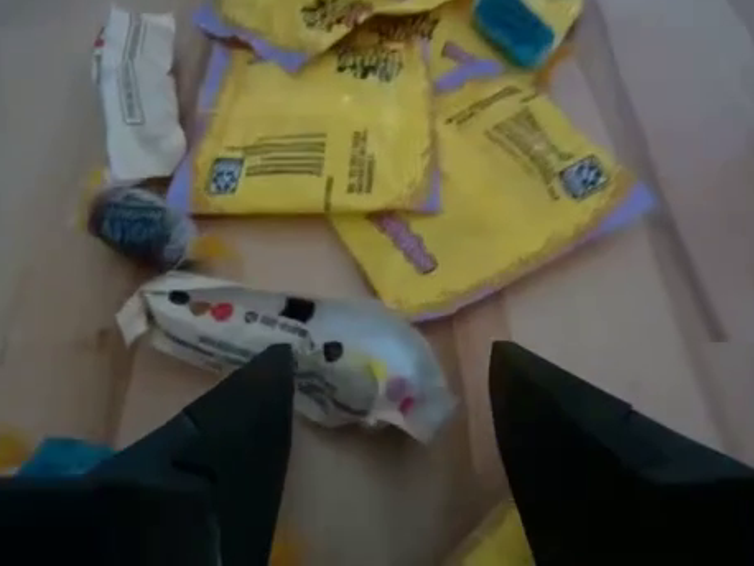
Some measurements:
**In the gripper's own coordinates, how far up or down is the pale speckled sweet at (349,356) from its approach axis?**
up 0.2cm

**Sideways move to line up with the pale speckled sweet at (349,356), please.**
left 0.6cm

